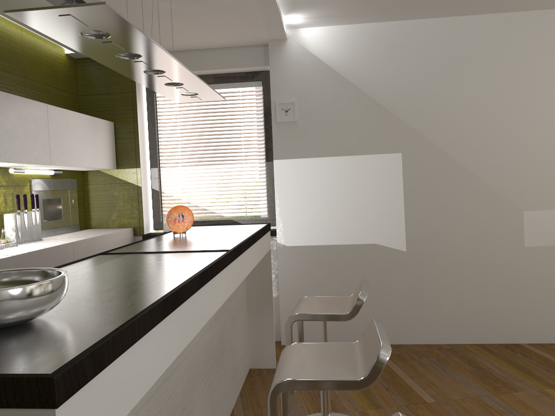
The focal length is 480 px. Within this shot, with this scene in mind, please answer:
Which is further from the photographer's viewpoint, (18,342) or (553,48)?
(553,48)

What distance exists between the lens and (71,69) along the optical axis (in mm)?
4360

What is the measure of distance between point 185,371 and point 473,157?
3008mm

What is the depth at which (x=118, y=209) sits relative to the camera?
14.7 ft

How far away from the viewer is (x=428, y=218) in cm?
408

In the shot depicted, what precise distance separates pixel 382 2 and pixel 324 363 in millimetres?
2821

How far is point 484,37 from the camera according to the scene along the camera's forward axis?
13.0 feet

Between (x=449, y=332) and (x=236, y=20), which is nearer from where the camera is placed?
(x=236, y=20)

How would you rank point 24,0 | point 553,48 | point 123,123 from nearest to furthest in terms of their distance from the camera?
point 24,0, point 553,48, point 123,123

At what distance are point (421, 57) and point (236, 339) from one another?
2722mm

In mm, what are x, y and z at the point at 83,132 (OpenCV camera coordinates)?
(-1560, -603, 3860)

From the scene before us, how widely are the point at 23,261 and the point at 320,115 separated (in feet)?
8.30

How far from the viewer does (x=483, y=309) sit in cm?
407

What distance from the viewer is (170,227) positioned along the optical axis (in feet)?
10.1

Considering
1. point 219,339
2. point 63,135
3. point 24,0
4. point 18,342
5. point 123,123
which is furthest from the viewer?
point 123,123

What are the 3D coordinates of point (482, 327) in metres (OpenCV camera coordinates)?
(1.74, 1.02, 4.08)

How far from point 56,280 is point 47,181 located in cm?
311

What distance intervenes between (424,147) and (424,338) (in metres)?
1.64

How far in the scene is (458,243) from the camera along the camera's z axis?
407 cm

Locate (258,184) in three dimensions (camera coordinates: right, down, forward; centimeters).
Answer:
(-18, -22, 453)

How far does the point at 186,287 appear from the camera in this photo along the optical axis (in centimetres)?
151

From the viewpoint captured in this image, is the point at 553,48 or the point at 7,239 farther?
the point at 553,48

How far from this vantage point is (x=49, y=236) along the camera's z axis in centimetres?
386
